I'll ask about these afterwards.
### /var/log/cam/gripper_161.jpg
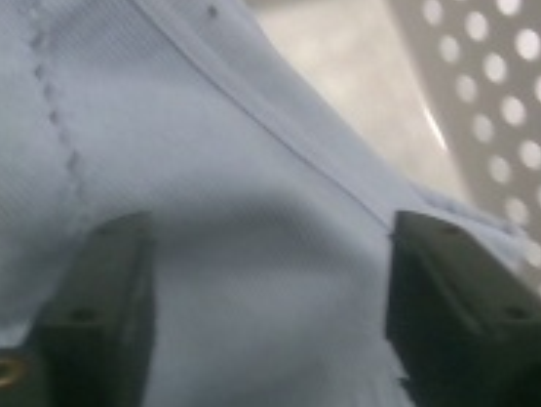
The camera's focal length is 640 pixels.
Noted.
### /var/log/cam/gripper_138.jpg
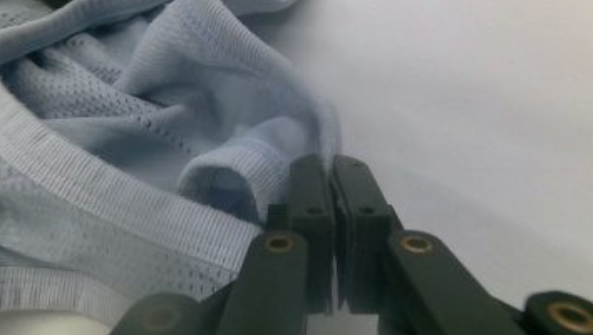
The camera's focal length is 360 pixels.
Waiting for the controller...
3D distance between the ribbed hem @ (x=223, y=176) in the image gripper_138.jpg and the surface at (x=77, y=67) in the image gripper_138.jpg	0.093 m
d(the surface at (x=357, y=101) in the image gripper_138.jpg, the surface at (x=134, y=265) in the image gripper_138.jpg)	0.106 m
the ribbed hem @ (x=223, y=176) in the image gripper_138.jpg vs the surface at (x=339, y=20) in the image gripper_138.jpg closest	the ribbed hem @ (x=223, y=176) in the image gripper_138.jpg
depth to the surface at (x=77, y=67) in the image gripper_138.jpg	0.160 m
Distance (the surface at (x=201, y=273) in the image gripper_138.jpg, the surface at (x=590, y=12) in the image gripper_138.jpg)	0.204 m
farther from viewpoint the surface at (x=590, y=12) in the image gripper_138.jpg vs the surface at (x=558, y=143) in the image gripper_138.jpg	the surface at (x=590, y=12) in the image gripper_138.jpg
